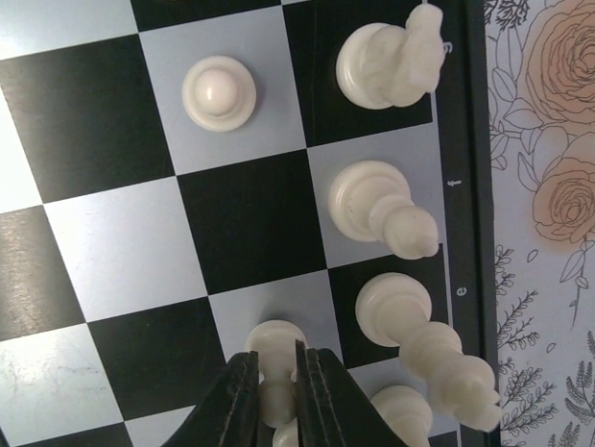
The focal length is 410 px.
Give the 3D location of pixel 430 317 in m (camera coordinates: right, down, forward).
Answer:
(0.035, 0.025, 0.109)

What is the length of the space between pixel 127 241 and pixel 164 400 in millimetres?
47

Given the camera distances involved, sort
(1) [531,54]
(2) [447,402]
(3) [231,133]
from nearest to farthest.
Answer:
1. (2) [447,402]
2. (3) [231,133]
3. (1) [531,54]

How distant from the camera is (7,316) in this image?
0.099 m

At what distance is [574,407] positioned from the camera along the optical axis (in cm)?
15.8

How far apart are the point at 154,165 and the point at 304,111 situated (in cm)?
3.7

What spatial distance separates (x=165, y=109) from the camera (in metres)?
0.092

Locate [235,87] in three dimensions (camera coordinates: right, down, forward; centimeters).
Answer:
(-1.3, -2.9, 8.7)

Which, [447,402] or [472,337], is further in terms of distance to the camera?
[472,337]

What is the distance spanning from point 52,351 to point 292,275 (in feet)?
0.215

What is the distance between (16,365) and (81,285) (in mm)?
29

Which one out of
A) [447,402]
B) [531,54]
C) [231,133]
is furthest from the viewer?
[531,54]

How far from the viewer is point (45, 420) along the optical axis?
10.8 centimetres

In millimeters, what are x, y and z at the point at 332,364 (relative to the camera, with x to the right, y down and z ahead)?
(7, 28, 83)

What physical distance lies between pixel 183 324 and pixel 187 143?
4.7 centimetres

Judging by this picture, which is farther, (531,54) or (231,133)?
(531,54)

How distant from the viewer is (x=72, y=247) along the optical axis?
0.097m

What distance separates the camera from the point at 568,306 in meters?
0.144

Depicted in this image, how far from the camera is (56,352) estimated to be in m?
0.103

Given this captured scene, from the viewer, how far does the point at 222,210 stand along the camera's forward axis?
10.0cm

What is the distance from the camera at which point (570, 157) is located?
0.424 ft
